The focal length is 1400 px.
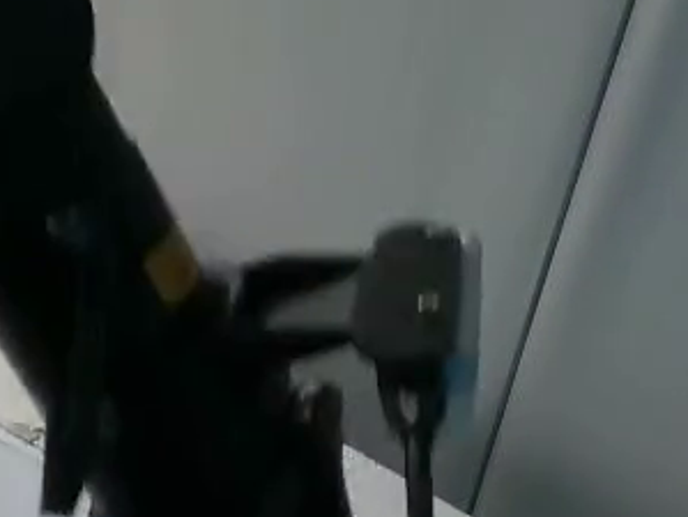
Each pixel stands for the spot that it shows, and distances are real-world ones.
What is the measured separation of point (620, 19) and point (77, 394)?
0.482 metres

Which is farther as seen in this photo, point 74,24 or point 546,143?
point 546,143

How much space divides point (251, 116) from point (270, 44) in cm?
5.1

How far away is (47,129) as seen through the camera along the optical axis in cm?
30.3

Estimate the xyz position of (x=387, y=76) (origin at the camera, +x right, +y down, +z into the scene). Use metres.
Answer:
(0.026, -0.107, 0.832)

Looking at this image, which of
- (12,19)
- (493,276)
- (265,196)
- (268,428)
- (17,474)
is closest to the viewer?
(12,19)

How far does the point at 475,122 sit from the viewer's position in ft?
2.650

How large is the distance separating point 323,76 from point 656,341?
255 mm

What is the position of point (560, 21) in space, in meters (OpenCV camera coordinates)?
(0.114, -0.125, 0.757)

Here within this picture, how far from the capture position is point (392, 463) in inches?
36.26

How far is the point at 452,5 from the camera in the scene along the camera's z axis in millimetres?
792

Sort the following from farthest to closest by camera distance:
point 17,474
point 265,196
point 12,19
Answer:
1. point 265,196
2. point 17,474
3. point 12,19

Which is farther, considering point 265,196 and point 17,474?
point 265,196

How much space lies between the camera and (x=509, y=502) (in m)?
0.883

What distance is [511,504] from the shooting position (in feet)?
2.894

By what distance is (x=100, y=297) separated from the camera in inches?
12.77

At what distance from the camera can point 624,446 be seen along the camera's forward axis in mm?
821

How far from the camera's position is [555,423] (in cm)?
84.3

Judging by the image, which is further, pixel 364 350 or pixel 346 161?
pixel 346 161

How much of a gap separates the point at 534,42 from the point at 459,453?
273mm

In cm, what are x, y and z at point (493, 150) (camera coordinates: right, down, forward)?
(8.5, -6.2, 80.8)

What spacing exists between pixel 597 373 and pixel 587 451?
54mm

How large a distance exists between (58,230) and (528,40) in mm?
498
